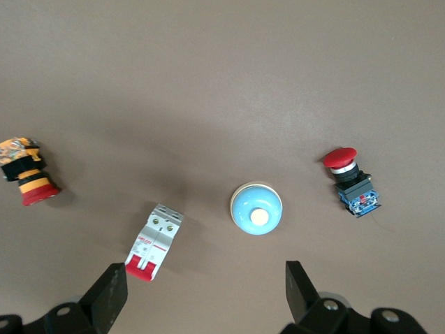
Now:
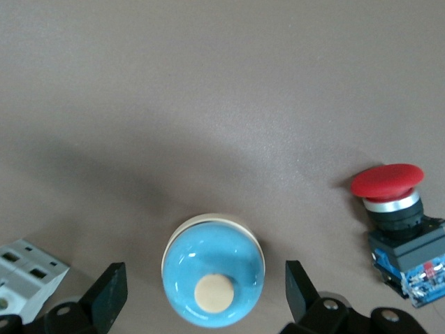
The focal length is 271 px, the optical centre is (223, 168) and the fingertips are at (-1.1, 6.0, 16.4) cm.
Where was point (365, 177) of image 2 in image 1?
[330, 157]
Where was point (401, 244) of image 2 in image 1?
[348, 188]
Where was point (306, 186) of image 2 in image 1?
[300, 163]
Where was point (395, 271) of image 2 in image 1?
[347, 201]
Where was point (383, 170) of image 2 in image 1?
[340, 151]
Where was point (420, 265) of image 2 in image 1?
[357, 197]
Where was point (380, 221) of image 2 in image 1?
[338, 178]
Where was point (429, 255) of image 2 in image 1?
[362, 192]
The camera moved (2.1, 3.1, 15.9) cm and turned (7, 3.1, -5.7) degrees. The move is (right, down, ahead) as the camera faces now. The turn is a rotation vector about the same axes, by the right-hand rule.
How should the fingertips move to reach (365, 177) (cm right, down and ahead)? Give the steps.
Match in image 1: (330, 157)
Lens distortion: small
With the camera's turn undone = (330, 157) rotated by (-7, -3.1, 5.7) degrees = (313, 200)
Parallax in x = 313 - 365 = -52 px
Pixels from centre = 313 - 223 = 90 px
Depth = (focal length × move right - pixels from centre × move ahead) / parallax = (271 × 2.1 - 90 × 15.9) / (-52) = (569.1 - 1431) / (-52) = -861.9 / (-52) = 16.6 cm
Right of the camera = (x - centre x) × depth / focal length = (365 - 223) × 16.6 / 271 = 8.7 cm
Down from the camera = (y - centre y) × depth / focal length = (177 - 168) × 16.6 / 271 = 0.6 cm
Offset = (right, down, depth) - fingertips = (8.7, 0.6, 16.6) - (-1.1, 6.0, 16.4) = (9.8, -5.4, 0.2) cm
Between the fingers? no
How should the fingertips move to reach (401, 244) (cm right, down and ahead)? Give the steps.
Match in image 1: (348, 188)
Lens distortion: small
With the camera's turn undone = (348, 188) rotated by (-7, -3.1, 5.7) degrees = (329, 233)
Parallax in x = 329 - 401 = -72 px
Pixels from centre = 329 - 223 = 106 px
Depth = (focal length × move right - pixels from centre × move ahead) / parallax = (271 × 2.1 - 106 × 15.9) / (-72) = (569.1 - 1685.4) / (-72) = -1116.3 / (-72) = 15.5 cm
Right of the camera = (x - centre x) × depth / focal length = (401 - 223) × 15.5 / 271 = 10.2 cm
Down from the camera = (y - centre y) × depth / focal length = (244 - 168) × 15.5 / 271 = 4.3 cm
Offset = (right, down, depth) - fingertips = (10.2, 4.3, 15.5) - (-1.1, 6.0, 16.4) = (11.3, -1.7, -0.9) cm
Between the fingers? no
